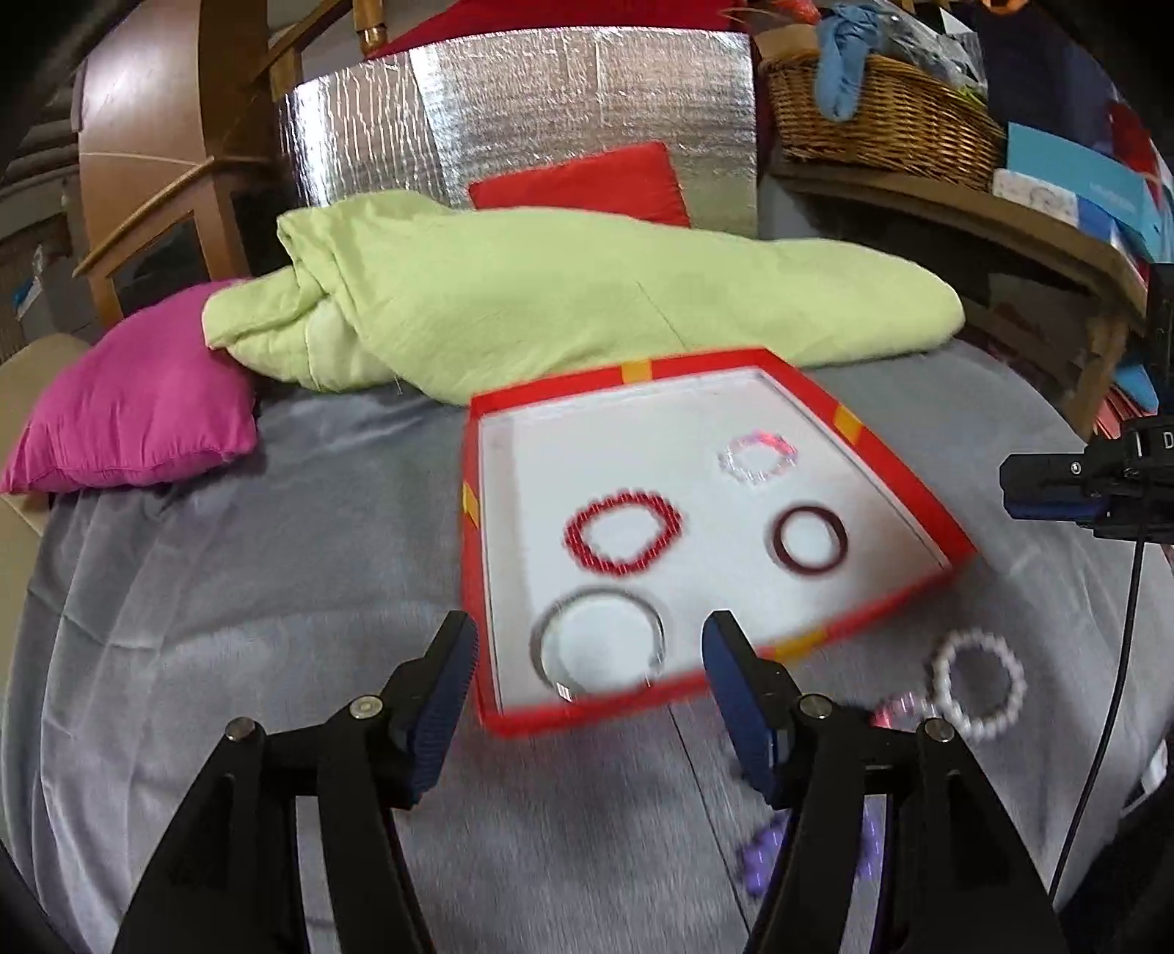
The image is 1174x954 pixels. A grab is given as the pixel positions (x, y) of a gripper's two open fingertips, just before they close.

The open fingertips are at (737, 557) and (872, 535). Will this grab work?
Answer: Yes

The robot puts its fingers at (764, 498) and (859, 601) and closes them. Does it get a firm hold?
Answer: No

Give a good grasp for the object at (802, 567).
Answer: [[753, 523], [863, 564]]

